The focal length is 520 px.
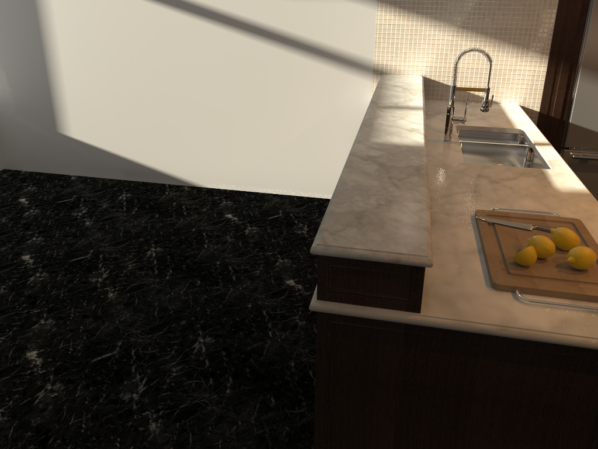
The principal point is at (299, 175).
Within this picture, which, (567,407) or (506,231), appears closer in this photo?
(567,407)

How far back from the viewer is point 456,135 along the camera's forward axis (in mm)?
3086

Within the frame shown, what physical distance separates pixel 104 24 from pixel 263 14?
1.41m

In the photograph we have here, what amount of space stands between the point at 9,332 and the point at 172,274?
3.09 feet

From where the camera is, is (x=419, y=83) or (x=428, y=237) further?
(x=419, y=83)

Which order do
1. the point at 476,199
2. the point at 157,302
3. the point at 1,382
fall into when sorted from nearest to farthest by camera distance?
the point at 476,199, the point at 1,382, the point at 157,302

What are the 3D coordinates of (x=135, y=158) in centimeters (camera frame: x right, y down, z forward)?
(-150, -16, 475)

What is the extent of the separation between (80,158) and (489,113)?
364 cm

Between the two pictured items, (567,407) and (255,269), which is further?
(255,269)

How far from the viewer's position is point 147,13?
167 inches

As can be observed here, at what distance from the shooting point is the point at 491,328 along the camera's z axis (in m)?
1.38

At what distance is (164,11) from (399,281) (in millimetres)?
3512

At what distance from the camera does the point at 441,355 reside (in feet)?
4.87

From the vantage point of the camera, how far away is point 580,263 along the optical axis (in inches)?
61.9

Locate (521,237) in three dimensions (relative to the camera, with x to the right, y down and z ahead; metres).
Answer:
(0.78, 0.22, 1.81)

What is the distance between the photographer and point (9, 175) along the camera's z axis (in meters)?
4.94

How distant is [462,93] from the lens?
12.9ft

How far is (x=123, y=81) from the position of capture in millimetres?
4508

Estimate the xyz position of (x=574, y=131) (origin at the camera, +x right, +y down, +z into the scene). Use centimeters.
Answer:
(206, -33, 385)

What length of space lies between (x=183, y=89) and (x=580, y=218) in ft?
10.9

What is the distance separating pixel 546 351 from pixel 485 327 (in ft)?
0.61

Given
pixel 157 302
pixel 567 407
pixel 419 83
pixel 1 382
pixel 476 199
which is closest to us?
pixel 567 407

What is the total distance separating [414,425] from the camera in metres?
1.59
